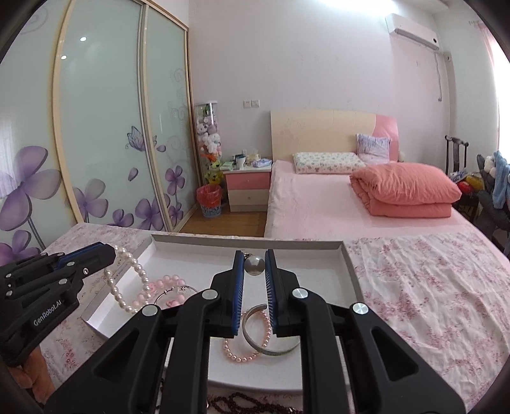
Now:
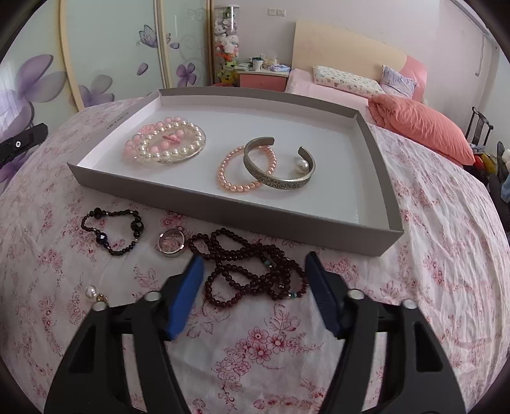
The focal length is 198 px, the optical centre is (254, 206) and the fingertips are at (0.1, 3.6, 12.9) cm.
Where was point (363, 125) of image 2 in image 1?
[347, 259]
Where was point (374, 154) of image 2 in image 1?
[357, 294]
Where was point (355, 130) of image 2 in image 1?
[340, 259]
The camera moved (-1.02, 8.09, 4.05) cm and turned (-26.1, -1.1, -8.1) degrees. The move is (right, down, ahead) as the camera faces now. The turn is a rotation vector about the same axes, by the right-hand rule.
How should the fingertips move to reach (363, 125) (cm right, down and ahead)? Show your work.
In image 1: (347, 259)
Lens distortion: too large to triangulate
Depth by eye ≈ 20.5 cm
Right of the camera ≈ 13.6 cm
Down from the camera ≈ -10.3 cm
Offset = (right, down, depth) − fingertips = (13.6, -10.3, 20.5) − (0.1, 3.6, 12.9) = (13.5, -13.9, 7.6) cm
Would the fingertips close on that exact spot? no
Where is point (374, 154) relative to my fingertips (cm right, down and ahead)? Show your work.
In image 1: (357, 294)
Lens distortion: too large to triangulate
Depth by eye ≈ 16.9 cm
Right of the camera ≈ 12.2 cm
Down from the camera ≈ -5.3 cm
Offset = (right, down, depth) − fingertips = (12.2, -5.3, 16.9) − (0.1, 3.6, 12.9) = (12.1, -8.9, 4.0) cm
Would the fingertips close on that exact spot? no
